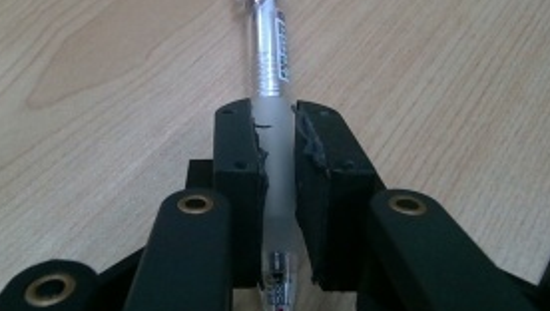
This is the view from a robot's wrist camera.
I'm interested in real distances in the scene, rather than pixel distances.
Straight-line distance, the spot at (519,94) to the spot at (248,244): 10 centimeters.
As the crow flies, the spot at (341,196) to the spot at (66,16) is 10 centimeters.
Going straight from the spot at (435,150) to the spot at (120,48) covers 9 centimeters.
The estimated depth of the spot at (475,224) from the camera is 12 centimeters.
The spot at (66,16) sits 12 centimeters from the camera.
